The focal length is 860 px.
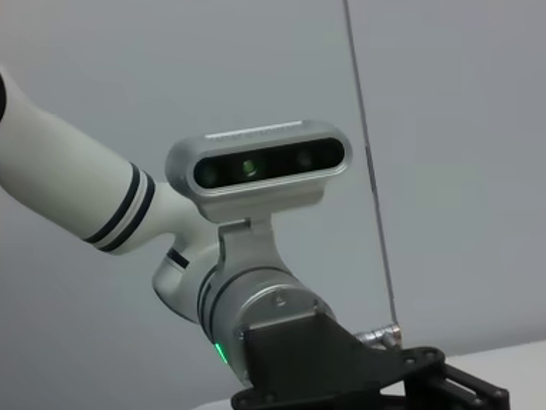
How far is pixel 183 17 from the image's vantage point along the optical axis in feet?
2.654

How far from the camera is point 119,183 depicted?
0.538m

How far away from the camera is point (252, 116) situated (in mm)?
825

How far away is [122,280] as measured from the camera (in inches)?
32.92

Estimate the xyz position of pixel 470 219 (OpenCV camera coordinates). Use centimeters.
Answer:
(19.5, 1.4, 84.9)

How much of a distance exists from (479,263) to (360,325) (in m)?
0.132

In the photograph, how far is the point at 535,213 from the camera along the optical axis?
0.850m

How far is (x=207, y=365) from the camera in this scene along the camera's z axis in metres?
0.852

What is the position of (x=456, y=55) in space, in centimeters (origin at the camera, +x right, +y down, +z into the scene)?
(17.6, -14.4, 82.4)

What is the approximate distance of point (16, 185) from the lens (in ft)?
1.670

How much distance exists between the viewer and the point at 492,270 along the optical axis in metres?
0.858

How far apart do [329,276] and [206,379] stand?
0.157m

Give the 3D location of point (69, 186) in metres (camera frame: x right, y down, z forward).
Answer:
(-0.121, -0.011, 0.518)

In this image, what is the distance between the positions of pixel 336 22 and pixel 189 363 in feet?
1.179

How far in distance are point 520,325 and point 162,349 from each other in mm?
356

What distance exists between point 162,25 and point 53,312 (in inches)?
11.55

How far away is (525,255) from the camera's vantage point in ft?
2.809

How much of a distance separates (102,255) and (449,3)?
1.339ft
